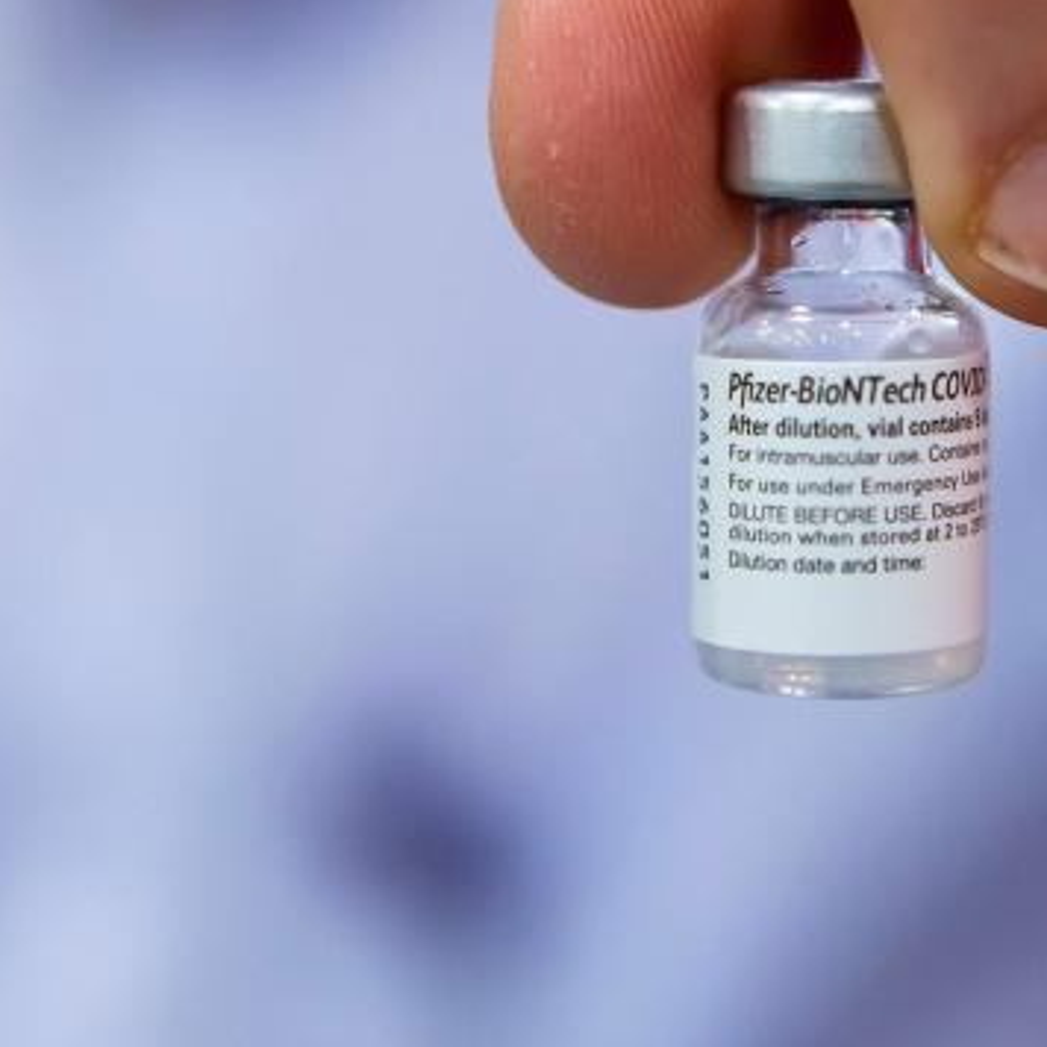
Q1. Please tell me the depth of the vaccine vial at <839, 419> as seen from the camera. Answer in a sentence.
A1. It's 19.2 cm away.

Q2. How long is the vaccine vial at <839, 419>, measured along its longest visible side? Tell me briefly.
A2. Probably 3.6 cm.

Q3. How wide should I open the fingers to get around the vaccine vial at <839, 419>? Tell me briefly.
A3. Close to 1.7 cm.

